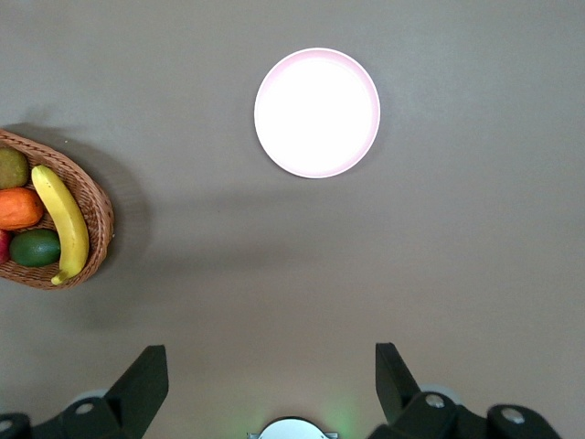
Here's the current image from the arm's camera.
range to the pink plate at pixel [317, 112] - 22.3 inches
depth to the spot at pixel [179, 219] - 24.8 inches
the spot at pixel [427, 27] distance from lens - 21.1 inches
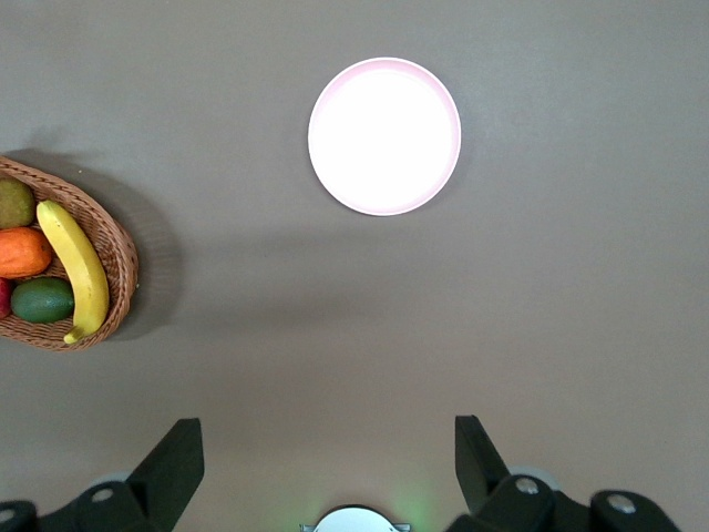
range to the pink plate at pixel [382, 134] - 22.2 inches
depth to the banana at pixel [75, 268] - 23.0 inches
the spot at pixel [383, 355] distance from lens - 25.5 inches
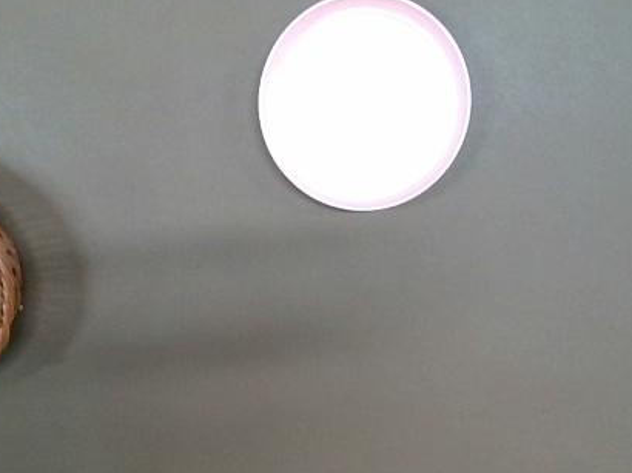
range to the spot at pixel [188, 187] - 24.1 inches
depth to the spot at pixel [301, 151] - 23.0 inches
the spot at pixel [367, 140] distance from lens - 22.9 inches
